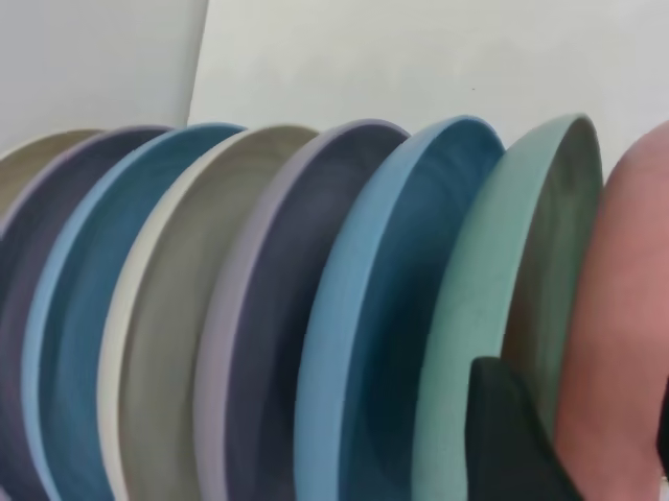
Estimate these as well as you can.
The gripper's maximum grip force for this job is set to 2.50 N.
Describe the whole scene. A row of round, shallow dishes stands on edge, one behind another, in muted colors such as cream, purple, blue, green and pink. The surface behind them is plain and pale. Dark gripper fingers reach in at the lower right.
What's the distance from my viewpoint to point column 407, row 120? approx. 394 millimetres
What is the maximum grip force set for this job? 2.50 N
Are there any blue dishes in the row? Yes, there are blue dishes in the row.
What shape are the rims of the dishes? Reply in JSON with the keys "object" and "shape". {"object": "dish rims", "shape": "round"}
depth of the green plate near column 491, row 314 approx. 161 millimetres
